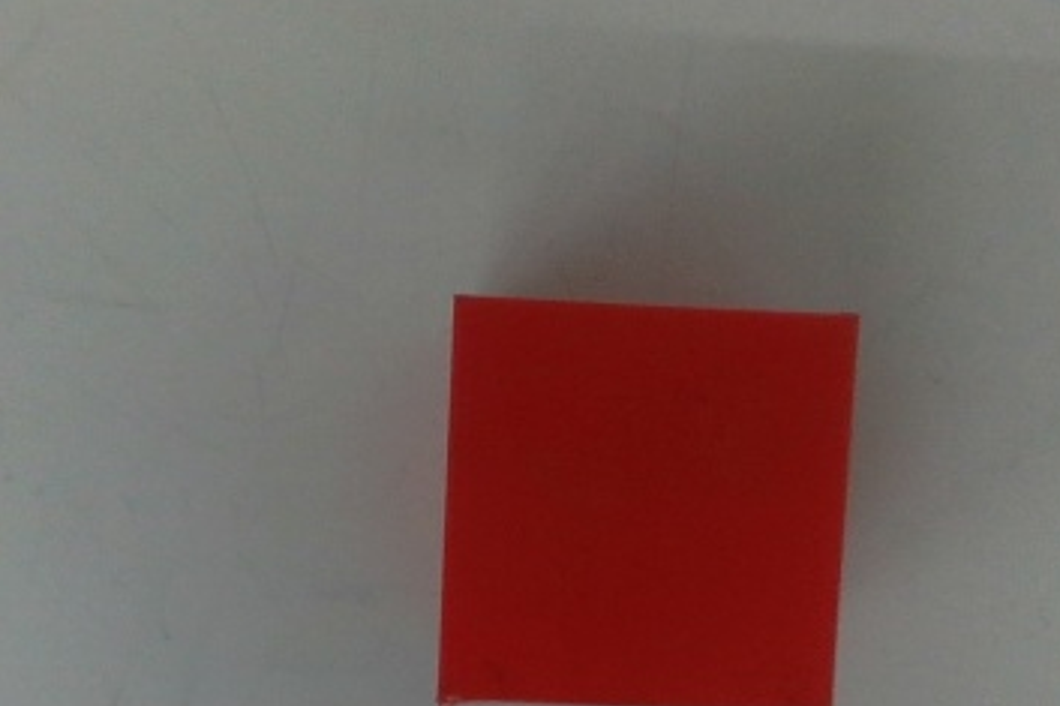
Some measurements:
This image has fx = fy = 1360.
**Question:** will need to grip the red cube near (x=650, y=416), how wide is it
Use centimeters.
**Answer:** about 5 centimeters

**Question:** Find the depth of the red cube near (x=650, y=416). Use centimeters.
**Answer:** about 17 centimeters

